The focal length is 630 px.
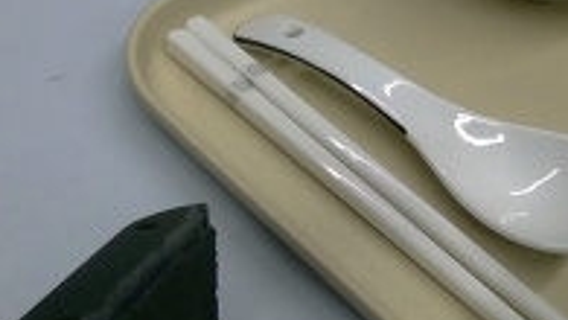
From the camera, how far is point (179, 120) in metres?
0.18

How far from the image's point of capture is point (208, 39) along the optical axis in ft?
0.69

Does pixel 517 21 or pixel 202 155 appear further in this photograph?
pixel 517 21

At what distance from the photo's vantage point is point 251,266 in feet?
0.54

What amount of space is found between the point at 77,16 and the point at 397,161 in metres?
0.12

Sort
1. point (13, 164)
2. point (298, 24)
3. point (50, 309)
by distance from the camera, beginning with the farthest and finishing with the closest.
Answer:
point (298, 24) > point (13, 164) > point (50, 309)

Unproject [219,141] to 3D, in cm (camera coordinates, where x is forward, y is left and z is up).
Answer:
(18.8, 1.7, 0.5)

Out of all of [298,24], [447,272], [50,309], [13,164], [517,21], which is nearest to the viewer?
[50,309]

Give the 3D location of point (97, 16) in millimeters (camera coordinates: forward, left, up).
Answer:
(224, 59, 47)

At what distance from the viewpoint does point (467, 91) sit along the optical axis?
0.667 ft

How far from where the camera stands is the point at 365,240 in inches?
6.61

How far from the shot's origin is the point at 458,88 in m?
0.20

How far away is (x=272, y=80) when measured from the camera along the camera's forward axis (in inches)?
7.82

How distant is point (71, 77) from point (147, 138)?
3.4 cm

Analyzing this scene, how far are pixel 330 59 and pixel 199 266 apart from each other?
0.382 feet

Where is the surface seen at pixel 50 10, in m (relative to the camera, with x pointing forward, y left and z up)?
(0.224, 0.074, 0.048)

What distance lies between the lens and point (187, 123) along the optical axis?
0.19 m

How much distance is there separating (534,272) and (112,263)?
0.399 ft

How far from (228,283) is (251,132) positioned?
4.9 centimetres

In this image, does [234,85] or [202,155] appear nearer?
[202,155]

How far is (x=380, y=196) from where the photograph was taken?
17.7 centimetres

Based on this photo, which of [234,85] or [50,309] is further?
[234,85]
